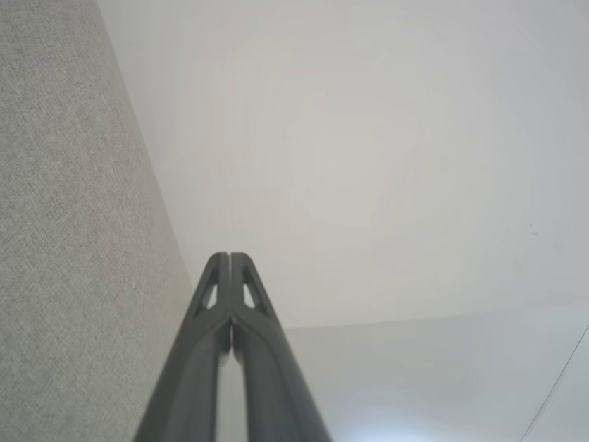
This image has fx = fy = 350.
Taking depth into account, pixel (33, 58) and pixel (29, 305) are 15 cm apart.
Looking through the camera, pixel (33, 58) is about 19 cm away.
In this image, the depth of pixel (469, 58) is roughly 50 cm.
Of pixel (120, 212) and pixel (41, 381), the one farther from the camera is pixel (120, 212).
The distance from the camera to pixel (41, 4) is 21 cm.
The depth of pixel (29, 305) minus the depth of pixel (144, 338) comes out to -13 cm.
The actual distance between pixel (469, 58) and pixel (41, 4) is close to 51 cm.
